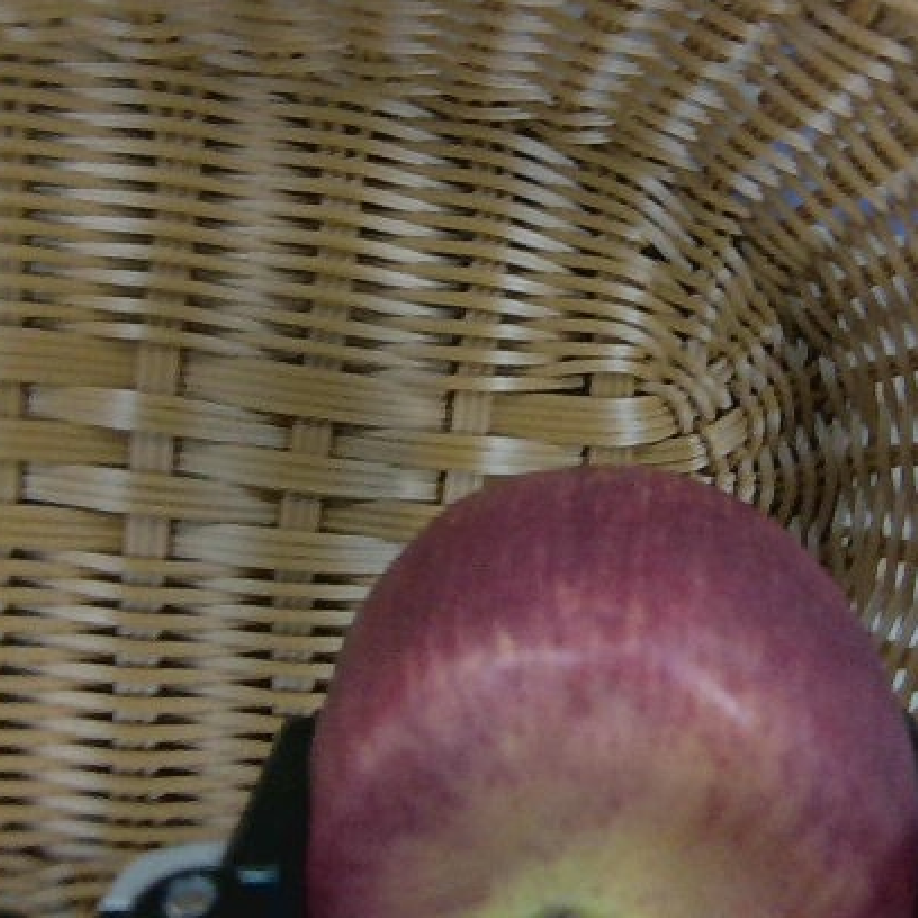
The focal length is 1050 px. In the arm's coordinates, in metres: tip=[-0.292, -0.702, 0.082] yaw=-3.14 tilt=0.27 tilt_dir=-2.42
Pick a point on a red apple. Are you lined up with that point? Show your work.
Red apple: pixel (610, 705)
Spot straight below the gripper: (590, 754)
Gap right in the image ~ -0.012 m
Gap up in the image ~ 0.021 m
Image right, in the arm's axes = (cos(yaw), sin(yaw)) = (cos(-3.14), sin(-3.14)) = (-1.000, -0.002)
Image up, in the arm's axes = (-sin(yaw), cos(yaw)) = (0.002, -1.000)
Move = gap right * image right + gap up * image up = -0.012 * (-1.000, -0.002) + 0.021 * (0.002, -1.000) = (0.012, -0.021) m
Target = tip + move = (-0.292, -0.702) + (0.012, -0.021) = (-0.280, -0.723) m
Distance to move = sqrt(0.012**2 + (-0.021)**2) = 0.024 m
Lined up (within 0.02 m)? 0.024 >= 0.02, so no
